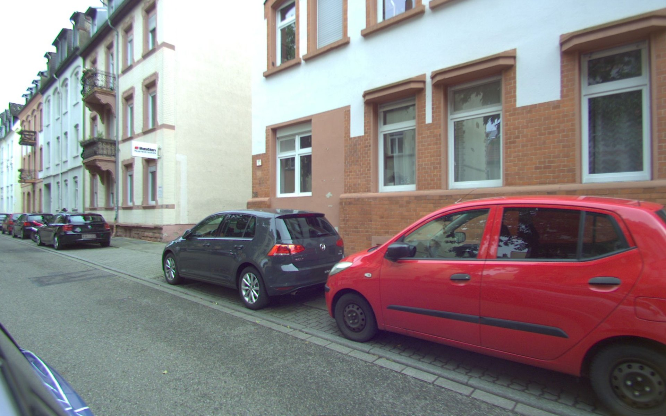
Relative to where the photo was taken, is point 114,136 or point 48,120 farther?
point 48,120

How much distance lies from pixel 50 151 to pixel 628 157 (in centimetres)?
3515

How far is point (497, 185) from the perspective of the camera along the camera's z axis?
6.17 meters

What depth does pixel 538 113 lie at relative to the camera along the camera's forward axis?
5551 millimetres

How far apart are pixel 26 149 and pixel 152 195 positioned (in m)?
30.7

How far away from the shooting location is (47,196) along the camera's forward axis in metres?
29.9

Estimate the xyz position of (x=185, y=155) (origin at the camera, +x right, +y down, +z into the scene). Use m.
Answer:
(-6.34, -2.19, 15.35)

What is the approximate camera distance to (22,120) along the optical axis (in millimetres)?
36895

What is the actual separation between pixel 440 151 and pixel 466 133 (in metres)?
0.82

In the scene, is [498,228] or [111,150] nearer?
[498,228]

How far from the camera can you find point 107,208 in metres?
18.8

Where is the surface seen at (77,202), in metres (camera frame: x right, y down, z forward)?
(-17.12, -0.25, 23.62)

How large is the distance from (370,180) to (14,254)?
13.4 metres

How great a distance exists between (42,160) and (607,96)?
37.9 metres

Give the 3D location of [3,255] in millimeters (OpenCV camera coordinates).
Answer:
(-11548, 1677, 12308)

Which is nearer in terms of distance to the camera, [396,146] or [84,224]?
[396,146]

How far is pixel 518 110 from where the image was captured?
572 cm

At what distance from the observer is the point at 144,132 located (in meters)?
15.6

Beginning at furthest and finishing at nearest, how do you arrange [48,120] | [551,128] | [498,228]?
[48,120] → [551,128] → [498,228]

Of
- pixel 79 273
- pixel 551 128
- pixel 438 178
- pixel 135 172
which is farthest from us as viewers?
pixel 135 172

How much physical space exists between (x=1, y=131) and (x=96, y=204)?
44.1 meters

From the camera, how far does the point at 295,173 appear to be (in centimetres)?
1108

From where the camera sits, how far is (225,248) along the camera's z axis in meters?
5.25
